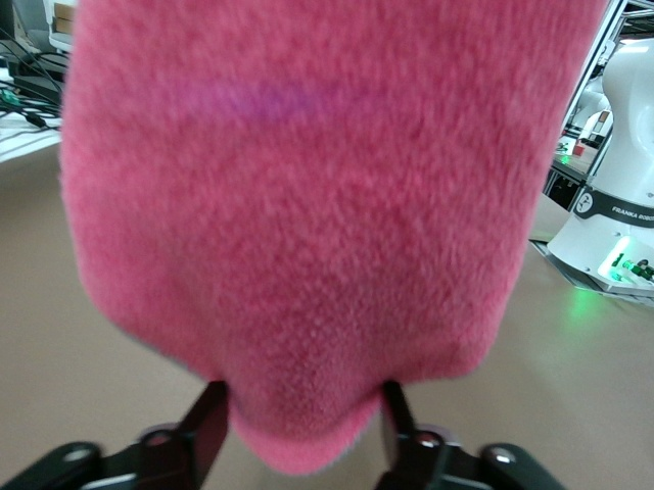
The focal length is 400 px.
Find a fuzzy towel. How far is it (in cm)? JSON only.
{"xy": [302, 181], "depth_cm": 9.6}
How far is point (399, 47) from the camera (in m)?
0.084
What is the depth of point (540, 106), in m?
0.090
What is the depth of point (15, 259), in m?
0.402
